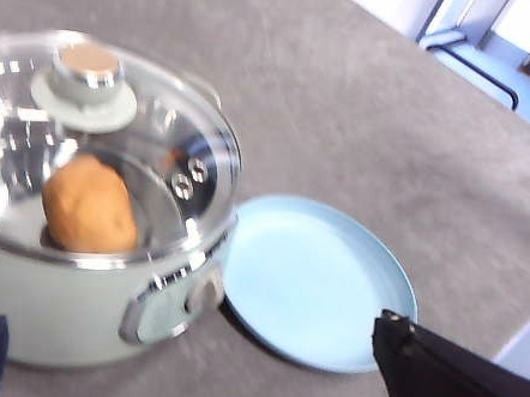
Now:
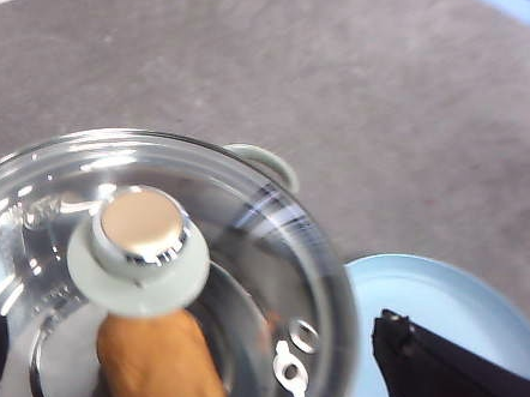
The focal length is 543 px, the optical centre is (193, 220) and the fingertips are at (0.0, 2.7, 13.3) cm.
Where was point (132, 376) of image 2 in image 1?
[68, 202]
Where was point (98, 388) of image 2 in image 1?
[39, 239]
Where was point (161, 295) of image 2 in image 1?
[96, 119]
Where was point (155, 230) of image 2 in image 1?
[98, 67]
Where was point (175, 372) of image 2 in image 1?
[101, 202]
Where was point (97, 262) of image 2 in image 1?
[54, 91]
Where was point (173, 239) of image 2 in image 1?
[109, 73]
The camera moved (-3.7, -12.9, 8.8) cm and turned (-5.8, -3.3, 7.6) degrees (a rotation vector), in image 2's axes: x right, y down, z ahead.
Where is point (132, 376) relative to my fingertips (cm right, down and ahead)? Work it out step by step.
In image 1: (68, 202)
Lens distortion: small
With the camera's turn undone = (68, 202) rotated by (5.8, 3.3, -7.6) degrees = (95, 162)
Parallax in y = 162 - 376 = -214 px
Pixels from centre = 162 - 220 = -58 px
Depth = (focal length * move down - pixels from centre * move ahead) / parallax = (543 * (-12.9) - (-58) * 8.8) / (-214) = (-7004.7 - (-510.4)) / (-214) = -6494.3 / (-214) = 30.3 cm
Right of the camera = (x - centre x) * depth / focal length = (132 - 193) * 30.3 / 543 = -3.4 cm
Down from the camera = (y - centre y) * depth / focal length = (376 - 220) * 30.3 / 543 = 8.7 cm
Offset = (right, down, depth) - fingertips = (-3.4, 8.7, 30.3) - (0.0, 2.7, 13.3) = (-3.4, 6.0, 17.0) cm
Is that point where the fingertips would close? no
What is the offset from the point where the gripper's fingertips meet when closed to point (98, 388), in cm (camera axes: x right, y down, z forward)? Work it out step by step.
In image 1: (39, 239)
Lens distortion: small
With the camera's turn undone = (39, 239) rotated by (5.8, 3.3, -7.6) degrees = (72, 202)
Parallax in y = 202 - 388 = -186 px
Pixels from centre = 202 - 220 = -18 px
Depth = (focal length * move down - pixels from centre * move ahead) / parallax = (543 * (-12.9) - (-18) * 8.8) / (-186) = (-7004.7 - (-158.4)) / (-186) = -6846.3 / (-186) = 36.8 cm
Right of the camera = (x - centre x) * depth / focal length = (98 - 193) * 36.8 / 543 = -6.4 cm
Down from the camera = (y - centre y) * depth / focal length = (388 - 220) * 36.8 / 543 = 11.4 cm
Offset = (right, down, depth) - fingertips = (-6.4, 11.4, 36.8) - (0.0, 2.7, 13.3) = (-6.4, 8.7, 23.5) cm
Is that point where the fingertips would close? no
